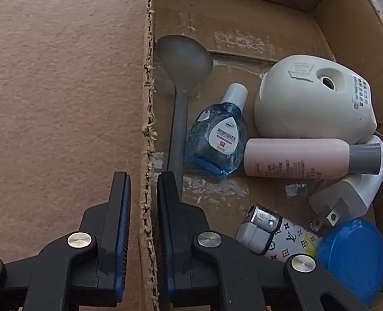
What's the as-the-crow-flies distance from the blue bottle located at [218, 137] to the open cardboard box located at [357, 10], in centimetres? 16.6 centimetres
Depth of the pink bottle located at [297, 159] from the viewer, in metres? 0.143 metres
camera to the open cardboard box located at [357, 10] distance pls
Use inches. 7.8 inches
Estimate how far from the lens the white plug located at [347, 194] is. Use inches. 5.5 inches
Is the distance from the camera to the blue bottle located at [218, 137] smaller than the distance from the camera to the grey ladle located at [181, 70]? yep
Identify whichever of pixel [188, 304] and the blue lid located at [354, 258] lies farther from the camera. the blue lid located at [354, 258]
